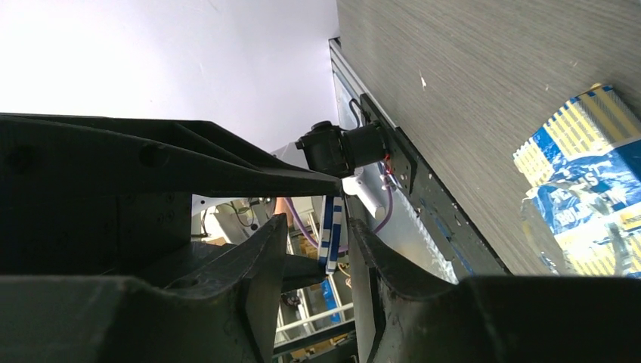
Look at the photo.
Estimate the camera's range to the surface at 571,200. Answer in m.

I'd say 0.178m.

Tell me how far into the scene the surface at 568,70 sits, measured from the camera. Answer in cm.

About 18.6cm from the camera.

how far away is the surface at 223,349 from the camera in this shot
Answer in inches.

Roughly 2.4in from the viewpoint.

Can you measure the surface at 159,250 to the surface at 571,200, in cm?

approx 21.7cm

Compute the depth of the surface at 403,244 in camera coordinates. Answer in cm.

Its depth is about 62.2cm.

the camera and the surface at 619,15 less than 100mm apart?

no

